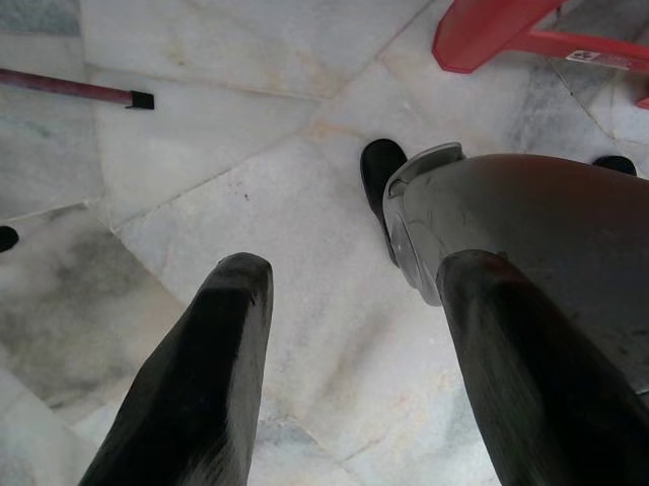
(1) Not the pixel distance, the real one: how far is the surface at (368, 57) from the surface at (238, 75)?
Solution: About 7.3 in
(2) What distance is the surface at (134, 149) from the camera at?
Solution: About 23.6 in
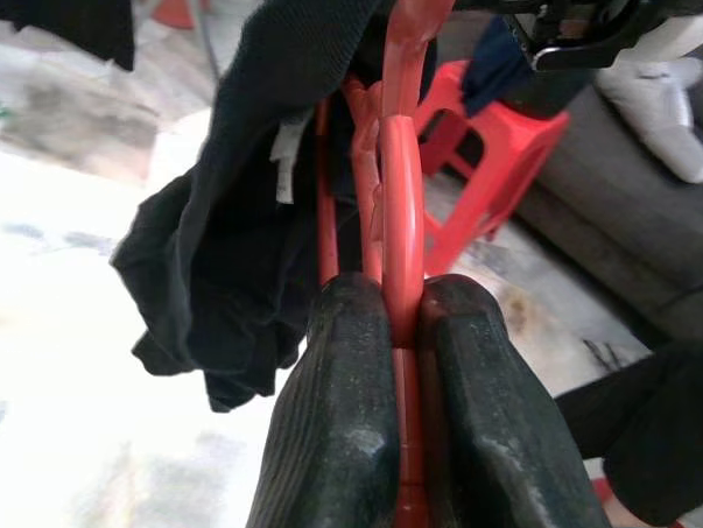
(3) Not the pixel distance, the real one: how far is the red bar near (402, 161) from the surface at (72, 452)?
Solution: About 32.3 in
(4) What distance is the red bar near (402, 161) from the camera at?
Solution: About 3.7 in
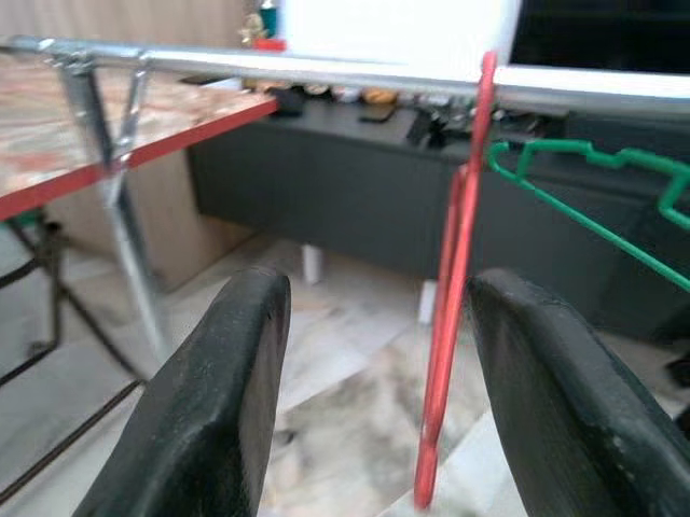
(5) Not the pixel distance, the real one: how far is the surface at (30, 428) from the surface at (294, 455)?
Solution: About 22.5 in
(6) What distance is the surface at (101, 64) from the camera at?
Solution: About 15.1 in
